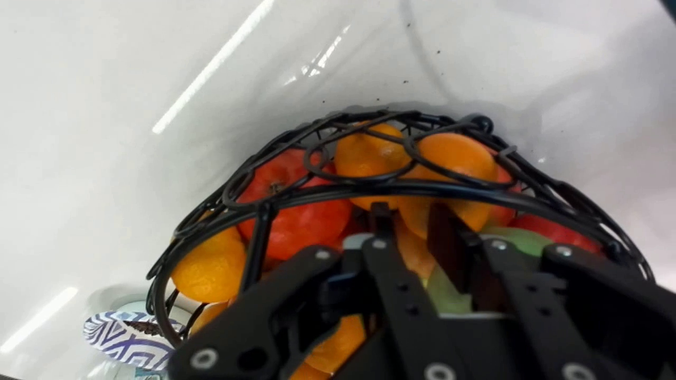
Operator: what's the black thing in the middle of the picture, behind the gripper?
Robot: it's a black wire basket with fruit in it.
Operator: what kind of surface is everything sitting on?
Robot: a shiny white surface
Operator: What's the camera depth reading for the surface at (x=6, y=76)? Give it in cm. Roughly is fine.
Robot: 25 centimetres
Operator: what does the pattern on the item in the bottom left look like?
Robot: it has purple and white geometric lines, like nested angular shapes.
